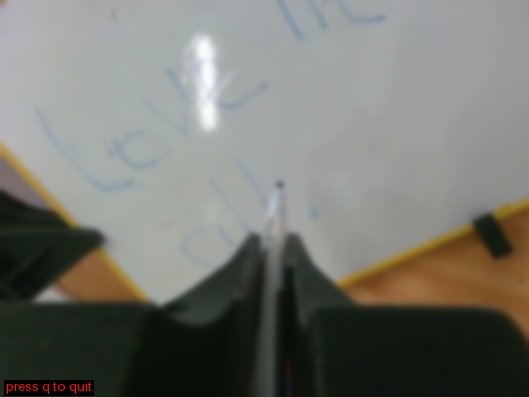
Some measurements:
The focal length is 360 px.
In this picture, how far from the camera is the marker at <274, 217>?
6.3 in
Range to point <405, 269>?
10.3 in
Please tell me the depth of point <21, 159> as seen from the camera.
10.5 in
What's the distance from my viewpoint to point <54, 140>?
10.0 in
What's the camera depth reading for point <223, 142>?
9.0 in
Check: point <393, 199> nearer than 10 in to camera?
Yep
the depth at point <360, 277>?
9.9 in
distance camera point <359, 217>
9.0 in
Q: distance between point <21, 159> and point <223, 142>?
6.1 in
